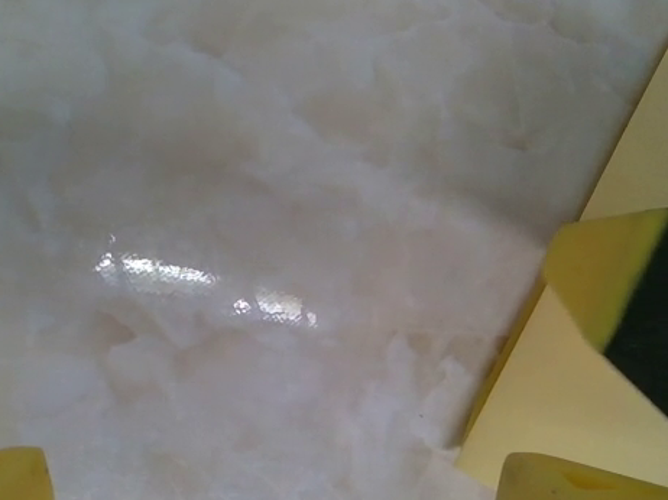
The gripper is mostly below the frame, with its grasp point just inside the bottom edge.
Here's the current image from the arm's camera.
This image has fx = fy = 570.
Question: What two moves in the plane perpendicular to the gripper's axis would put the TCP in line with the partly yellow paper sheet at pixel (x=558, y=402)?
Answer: 10.4 cm to the right, 6.3 cm down.

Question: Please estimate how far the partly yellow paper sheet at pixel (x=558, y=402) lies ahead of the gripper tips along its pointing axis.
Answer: 9.7 cm.

